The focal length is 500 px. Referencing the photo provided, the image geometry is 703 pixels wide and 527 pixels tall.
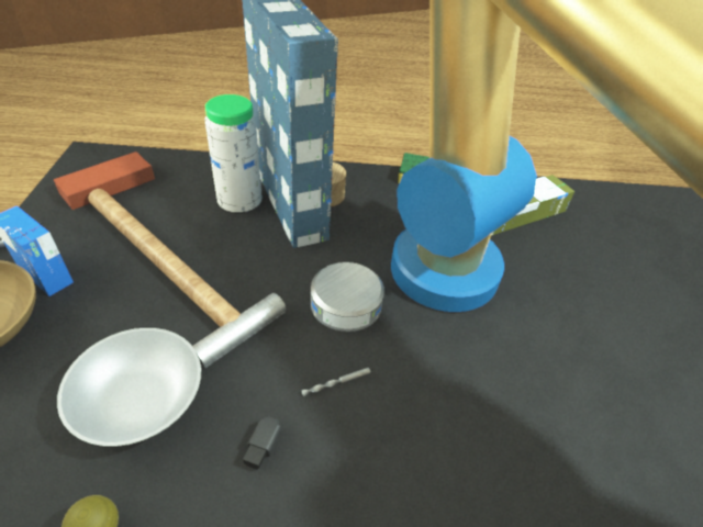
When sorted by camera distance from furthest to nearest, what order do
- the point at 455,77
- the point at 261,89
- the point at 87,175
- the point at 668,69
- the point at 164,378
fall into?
the point at 87,175 → the point at 261,89 → the point at 164,378 → the point at 455,77 → the point at 668,69

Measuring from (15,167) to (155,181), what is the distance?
5.749 feet

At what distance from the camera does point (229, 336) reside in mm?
523

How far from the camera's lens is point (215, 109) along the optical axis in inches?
23.91

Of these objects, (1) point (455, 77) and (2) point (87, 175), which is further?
(2) point (87, 175)

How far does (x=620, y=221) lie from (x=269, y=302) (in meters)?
0.55

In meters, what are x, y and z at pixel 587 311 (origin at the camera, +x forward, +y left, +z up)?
(0.615, -0.292, -0.059)

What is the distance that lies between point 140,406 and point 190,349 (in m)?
0.07

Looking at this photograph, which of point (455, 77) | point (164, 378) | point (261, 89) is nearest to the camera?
point (455, 77)

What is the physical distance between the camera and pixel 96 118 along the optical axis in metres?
2.40

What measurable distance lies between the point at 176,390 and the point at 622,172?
242.5 cm

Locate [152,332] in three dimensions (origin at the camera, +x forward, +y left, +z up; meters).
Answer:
(0.513, 0.206, -0.071)

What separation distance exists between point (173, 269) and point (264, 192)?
0.687 ft

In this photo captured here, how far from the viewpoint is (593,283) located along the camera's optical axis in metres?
0.65

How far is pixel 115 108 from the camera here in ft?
8.12

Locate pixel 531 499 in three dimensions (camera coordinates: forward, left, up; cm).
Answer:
(44.7, -16.2, -21.3)

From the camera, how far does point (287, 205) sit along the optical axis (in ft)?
2.09

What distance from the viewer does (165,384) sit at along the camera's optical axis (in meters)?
0.50

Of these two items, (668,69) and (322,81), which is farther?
(322,81)

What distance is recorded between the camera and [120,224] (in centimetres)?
64.2

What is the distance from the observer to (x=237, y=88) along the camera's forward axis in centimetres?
271.1

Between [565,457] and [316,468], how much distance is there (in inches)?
9.39
